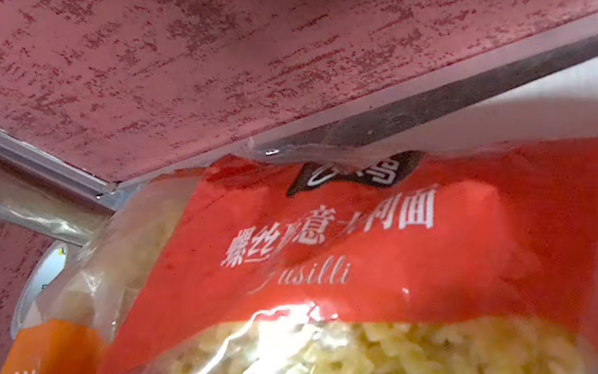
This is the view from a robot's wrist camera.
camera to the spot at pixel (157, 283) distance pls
18.8 centimetres
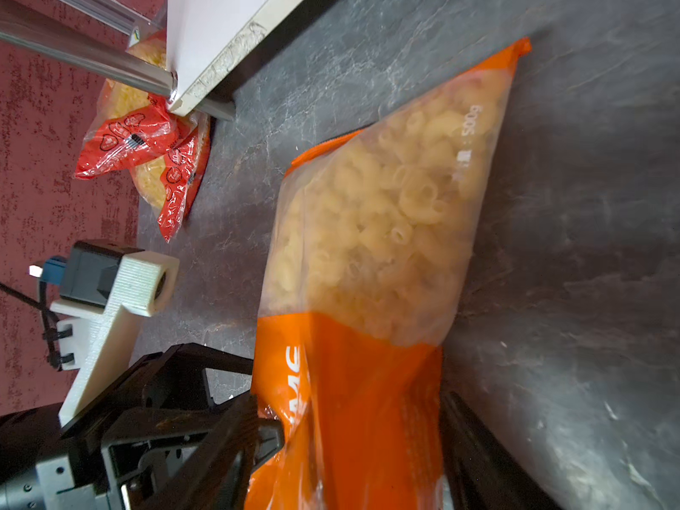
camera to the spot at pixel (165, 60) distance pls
31.5 centimetres
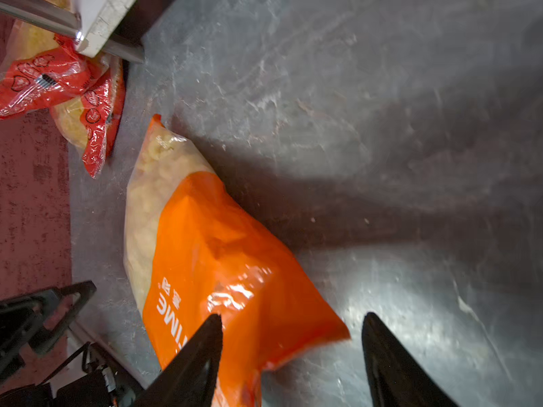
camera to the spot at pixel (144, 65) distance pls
31.6 centimetres
